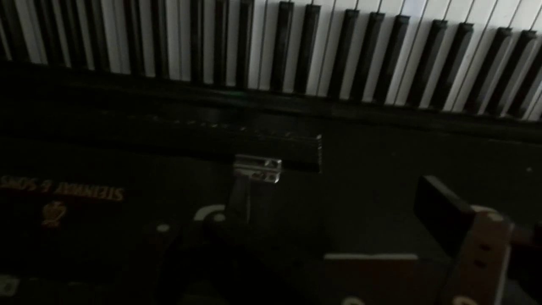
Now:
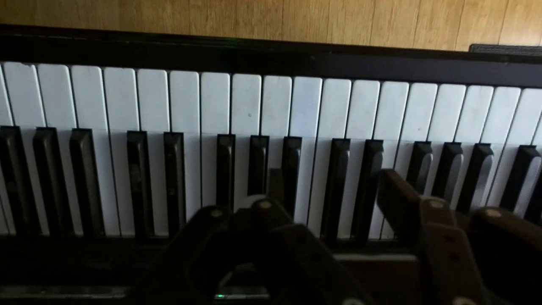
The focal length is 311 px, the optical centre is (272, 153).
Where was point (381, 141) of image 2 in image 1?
[471, 25]
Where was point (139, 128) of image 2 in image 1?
[288, 0]
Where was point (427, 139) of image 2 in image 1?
[509, 25]
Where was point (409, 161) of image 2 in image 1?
[490, 45]
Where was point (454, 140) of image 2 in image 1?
[532, 28]
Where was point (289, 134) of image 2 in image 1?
[401, 13]
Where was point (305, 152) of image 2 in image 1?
[409, 30]
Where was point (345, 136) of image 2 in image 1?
[444, 18]
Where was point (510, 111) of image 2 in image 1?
out of view
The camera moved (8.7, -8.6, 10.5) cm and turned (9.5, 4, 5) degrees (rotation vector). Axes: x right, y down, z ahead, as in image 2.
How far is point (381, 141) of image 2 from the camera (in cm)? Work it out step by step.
Same point in image 1: (471, 25)
Lens distortion: small
With the camera's turn undone = (471, 25) rotated by (-9.5, -4, -5) degrees = (424, 71)
Shift in y = 71 - 141 = -70 px
Pixels from centre = 71 - 153 = -82 px
Depth = (focal length * move down - pixels from centre * move ahead) / shift = (311 * (-8.6) - (-82) * 10.5) / (-70) = (-2674.6 - (-861)) / (-70) = -1813.6 / (-70) = 25.9 cm
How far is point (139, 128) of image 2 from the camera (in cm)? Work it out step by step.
Same point in image 1: (288, 0)
Lens distortion: small
With the camera's turn undone = (288, 0) rotated by (-9.5, -4, -5) degrees = (256, 60)
Shift in x = 256 - 139 = 117 px
Pixels from centre = 256 - 272 = -16 px
Depth = (focal length * move right - pixels from centre * move ahead) / shift = (311 * 8.7 - (-16) * 10.5) / 117 = (2705.7 - (-168)) / 117 = 2873.7 / 117 = 24.6 cm
